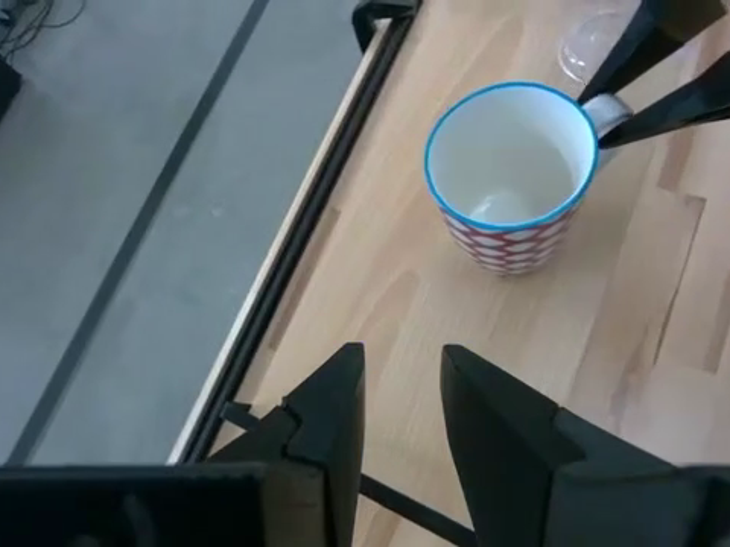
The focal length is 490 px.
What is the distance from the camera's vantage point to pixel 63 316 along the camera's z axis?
1752 mm

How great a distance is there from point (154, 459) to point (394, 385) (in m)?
1.401

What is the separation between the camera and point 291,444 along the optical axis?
6.2 cm

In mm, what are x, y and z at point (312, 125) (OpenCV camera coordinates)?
(-181, -509, 1693)

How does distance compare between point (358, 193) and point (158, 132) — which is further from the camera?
point (158, 132)

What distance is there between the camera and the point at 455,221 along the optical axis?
0.835 feet

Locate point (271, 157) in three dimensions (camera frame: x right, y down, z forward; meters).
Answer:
(-0.324, -0.401, 1.701)

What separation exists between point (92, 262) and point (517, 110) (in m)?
1.876

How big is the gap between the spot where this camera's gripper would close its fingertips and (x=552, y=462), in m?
0.052

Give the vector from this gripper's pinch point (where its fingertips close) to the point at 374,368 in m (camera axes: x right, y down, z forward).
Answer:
(-0.002, 0.046, 0.235)

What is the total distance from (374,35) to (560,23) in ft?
0.972

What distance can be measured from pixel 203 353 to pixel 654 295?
53.61 inches

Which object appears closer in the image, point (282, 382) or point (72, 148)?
point (282, 382)

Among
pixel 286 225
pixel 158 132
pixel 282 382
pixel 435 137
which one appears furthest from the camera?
pixel 158 132

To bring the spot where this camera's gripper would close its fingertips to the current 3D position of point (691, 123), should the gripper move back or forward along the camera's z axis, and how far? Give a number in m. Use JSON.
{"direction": "forward", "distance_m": 0.130}

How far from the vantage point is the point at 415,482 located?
1.028 feet

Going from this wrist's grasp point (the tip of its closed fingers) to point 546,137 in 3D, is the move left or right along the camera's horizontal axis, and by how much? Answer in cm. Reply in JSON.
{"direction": "right", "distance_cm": 8.9}

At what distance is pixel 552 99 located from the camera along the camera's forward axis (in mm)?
254

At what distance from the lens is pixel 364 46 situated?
650 millimetres

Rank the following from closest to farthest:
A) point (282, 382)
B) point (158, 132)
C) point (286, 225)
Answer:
point (282, 382)
point (286, 225)
point (158, 132)

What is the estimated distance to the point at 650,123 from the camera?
243 mm

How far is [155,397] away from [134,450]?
169mm

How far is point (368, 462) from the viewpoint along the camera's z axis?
32.5 cm

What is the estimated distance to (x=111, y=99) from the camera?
204.1 cm

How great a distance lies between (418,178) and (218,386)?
316 mm

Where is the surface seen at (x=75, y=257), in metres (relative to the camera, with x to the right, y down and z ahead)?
(-1.088, -0.060, 1.823)
